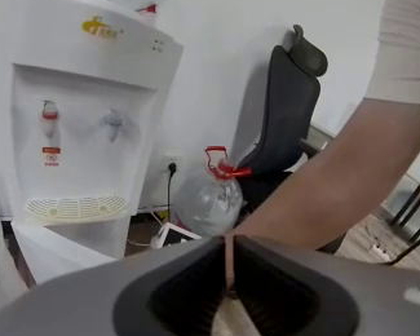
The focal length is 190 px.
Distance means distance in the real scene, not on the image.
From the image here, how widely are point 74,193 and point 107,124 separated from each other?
19.4 cm

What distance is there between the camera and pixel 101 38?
0.768 ft

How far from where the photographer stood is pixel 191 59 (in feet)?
2.030

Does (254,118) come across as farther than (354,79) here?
No

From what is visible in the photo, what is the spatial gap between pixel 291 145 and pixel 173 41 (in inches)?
32.52

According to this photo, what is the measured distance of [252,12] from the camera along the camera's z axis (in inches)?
23.64

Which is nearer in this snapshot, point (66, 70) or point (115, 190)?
point (66, 70)

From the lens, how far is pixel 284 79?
747 millimetres

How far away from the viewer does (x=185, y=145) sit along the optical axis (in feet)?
2.754

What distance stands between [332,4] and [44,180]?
57.94 inches

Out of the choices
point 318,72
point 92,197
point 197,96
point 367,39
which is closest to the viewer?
point 92,197

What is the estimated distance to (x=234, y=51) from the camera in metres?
0.677

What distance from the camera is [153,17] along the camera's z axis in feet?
1.180

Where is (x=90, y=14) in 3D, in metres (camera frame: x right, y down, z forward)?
(-0.176, -0.212, 0.206)

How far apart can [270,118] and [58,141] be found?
72.0cm

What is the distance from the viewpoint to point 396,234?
184.1 centimetres

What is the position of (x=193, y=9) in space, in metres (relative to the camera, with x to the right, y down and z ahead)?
(-0.062, -0.504, 0.505)

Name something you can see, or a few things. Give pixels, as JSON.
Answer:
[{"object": "white water dispenser", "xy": [88, 114]}]
